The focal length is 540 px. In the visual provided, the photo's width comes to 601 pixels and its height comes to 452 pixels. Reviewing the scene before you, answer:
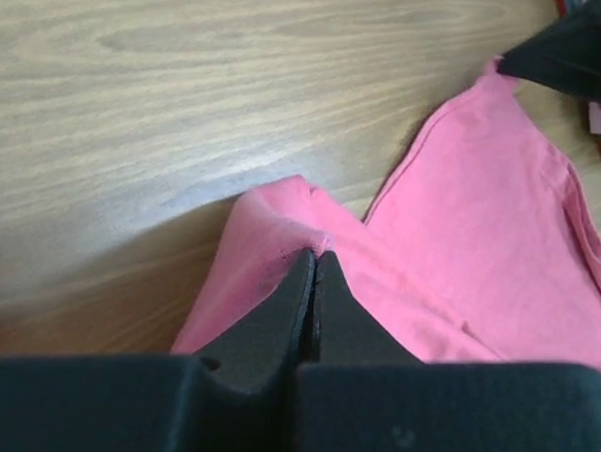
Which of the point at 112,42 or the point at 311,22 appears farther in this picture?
the point at 311,22

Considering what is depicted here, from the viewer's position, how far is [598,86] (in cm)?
38.5

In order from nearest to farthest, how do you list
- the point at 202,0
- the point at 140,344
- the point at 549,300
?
the point at 140,344
the point at 202,0
the point at 549,300

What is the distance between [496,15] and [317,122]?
0.845 ft

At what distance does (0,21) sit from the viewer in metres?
0.268

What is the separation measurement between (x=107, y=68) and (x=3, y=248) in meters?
0.106

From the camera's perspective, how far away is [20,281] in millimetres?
262

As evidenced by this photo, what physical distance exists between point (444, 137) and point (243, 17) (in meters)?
0.189

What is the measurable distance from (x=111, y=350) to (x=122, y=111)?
0.125 metres

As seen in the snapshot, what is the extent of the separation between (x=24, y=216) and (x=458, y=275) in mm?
300

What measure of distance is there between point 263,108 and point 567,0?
408 mm

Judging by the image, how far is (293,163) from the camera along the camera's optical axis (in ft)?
1.154

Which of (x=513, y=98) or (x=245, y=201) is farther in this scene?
(x=513, y=98)

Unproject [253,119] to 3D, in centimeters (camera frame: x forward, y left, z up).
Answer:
(33.9, 2.9, 6.7)

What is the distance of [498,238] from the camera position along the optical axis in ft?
1.490

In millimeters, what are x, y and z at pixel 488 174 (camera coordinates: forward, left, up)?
(458, -163, 44)

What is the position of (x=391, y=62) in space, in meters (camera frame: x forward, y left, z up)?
(0.411, -0.071, 0.127)

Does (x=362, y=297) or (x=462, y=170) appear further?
(x=462, y=170)

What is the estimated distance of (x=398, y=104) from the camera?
1.345 ft

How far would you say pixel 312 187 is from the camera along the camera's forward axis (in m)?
0.347

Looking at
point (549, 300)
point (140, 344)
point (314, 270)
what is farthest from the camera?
point (549, 300)

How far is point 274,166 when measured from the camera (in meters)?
0.344

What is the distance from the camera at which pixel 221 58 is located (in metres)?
0.332
